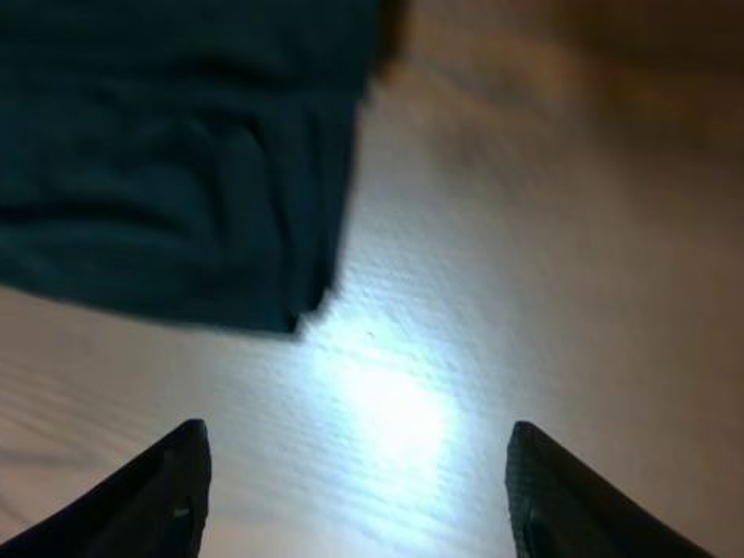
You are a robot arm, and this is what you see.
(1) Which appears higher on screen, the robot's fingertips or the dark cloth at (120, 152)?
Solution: The dark cloth at (120, 152).
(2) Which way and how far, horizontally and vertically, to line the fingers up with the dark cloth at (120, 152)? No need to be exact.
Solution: Left by 9 cm and up by 4 cm.
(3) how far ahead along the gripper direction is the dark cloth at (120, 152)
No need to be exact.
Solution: Approx. 12 cm.
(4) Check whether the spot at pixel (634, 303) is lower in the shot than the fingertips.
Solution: No.
